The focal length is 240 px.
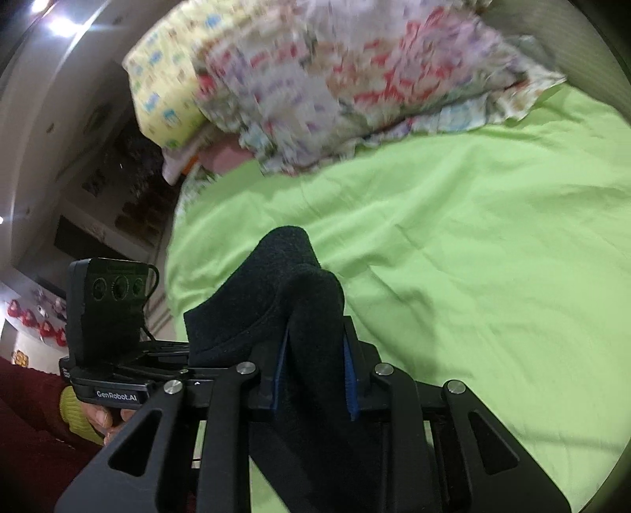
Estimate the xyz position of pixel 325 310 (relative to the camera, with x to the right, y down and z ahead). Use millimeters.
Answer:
(5, 23, 109)

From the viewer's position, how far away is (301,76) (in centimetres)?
21.1

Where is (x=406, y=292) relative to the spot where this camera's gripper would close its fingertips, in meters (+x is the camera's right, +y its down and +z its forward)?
(0.070, -0.011, 0.045)

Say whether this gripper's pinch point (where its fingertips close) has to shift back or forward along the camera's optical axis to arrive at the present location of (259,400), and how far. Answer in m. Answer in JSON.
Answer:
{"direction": "back", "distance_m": 0.063}

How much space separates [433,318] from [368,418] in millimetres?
113

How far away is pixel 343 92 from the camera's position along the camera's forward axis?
8.42 inches

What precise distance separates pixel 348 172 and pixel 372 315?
15.2cm

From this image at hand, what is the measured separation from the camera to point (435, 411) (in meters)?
0.062

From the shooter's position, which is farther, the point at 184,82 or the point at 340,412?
the point at 184,82

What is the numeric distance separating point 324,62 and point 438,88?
122mm

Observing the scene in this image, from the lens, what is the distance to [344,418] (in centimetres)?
9.7

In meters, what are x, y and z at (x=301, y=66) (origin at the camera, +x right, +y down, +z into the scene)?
(-0.013, -0.210, 0.202)

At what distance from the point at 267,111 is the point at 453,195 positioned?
0.223 meters

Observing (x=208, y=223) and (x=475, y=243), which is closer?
(x=475, y=243)

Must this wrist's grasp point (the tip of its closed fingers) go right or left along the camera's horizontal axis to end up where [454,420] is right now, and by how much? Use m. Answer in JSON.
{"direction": "right", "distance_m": 0.041}

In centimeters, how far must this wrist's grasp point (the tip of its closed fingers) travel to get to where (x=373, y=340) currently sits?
7.2

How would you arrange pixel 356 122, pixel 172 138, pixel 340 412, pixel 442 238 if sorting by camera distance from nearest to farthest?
pixel 340 412 → pixel 442 238 → pixel 356 122 → pixel 172 138

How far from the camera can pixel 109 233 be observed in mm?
2338

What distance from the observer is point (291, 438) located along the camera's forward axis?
0.325ft

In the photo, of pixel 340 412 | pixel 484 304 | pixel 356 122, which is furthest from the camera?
pixel 356 122

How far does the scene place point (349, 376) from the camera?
3.26 inches

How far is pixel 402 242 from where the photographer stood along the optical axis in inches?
7.17

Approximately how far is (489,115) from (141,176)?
402.6 cm

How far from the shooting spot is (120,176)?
101.72 inches

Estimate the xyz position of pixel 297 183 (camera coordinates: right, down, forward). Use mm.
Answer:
(-20, -97, 299)

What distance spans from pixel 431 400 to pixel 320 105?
275 mm

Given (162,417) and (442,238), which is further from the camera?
(442,238)
